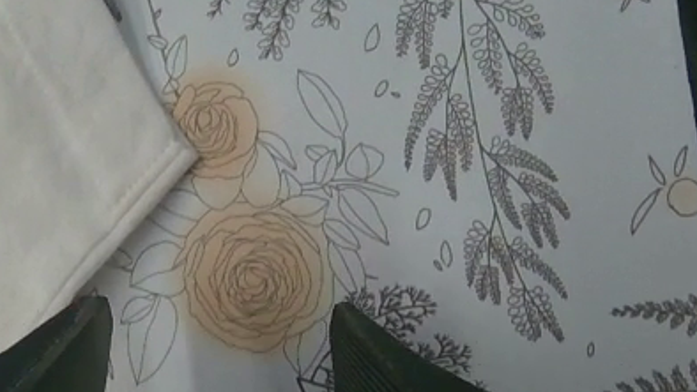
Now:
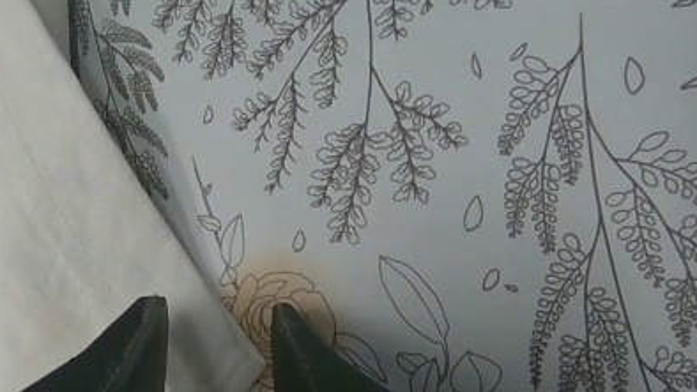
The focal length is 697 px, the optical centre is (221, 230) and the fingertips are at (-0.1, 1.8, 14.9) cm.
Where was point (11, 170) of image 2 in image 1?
out of view
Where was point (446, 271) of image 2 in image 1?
[348, 81]
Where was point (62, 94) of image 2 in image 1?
out of view
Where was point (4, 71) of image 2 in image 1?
out of view
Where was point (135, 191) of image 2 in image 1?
[98, 8]
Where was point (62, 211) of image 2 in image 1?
[32, 15]
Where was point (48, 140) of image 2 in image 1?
out of view
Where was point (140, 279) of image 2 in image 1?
[97, 83]
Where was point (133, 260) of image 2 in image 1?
[92, 65]
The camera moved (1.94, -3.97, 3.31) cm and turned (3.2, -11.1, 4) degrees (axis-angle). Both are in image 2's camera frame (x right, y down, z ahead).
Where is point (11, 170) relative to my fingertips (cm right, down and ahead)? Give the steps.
In image 1: out of view, so can't triangulate
Depth ≈ 16.1 cm
Right of the camera = (x − centre x) × depth ÷ focal length = (11 − 221) × 16.1 ÷ 697 = -4.9 cm
Down from the camera = (y − centre y) × depth ÷ focal length = (170 − 230) × 16.1 ÷ 697 = -1.4 cm
Offset = (right, down, depth) − fingertips = (-4.9, -1.4, 16.1) − (-0.1, 1.8, 14.9) = (-4.8, -3.2, 1.2) cm
Would closing now pinch that exact spot? no
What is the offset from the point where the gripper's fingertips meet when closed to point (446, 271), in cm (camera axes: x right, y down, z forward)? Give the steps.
In image 1: (348, 81)
Lens distortion: small
Without the rotation = (348, 81) rotated by (-3.2, 11.1, -4) degrees = (482, 101)
Disparity in y = 101 − 271 = -170 px
Pixels from centre = 101 − 230 = -129 px
Depth = (focal length × move down − pixels from centre × move ahead) ÷ disparity = (697 × (-3.97) − (-129) × 3.31) ÷ (-170) = (-2767.09 − (-426.99)) ÷ (-170) = -2340.1 ÷ (-170) = 13.8 cm
Right of the camera = (x − centre x) × depth ÷ focal length = (446 − 221) × 13.8 ÷ 697 = 4.5 cm
Down from the camera = (y − centre y) × depth ÷ focal length = (271 − 230) × 13.8 ÷ 697 = 0.8 cm
Offset = (right, down, depth) − fingertips = (4.5, 0.8, 13.8) − (-0.1, 1.8, 14.9) = (4.6, -1.0, -1.1) cm
Would closing now pinch that exact spot? maybe
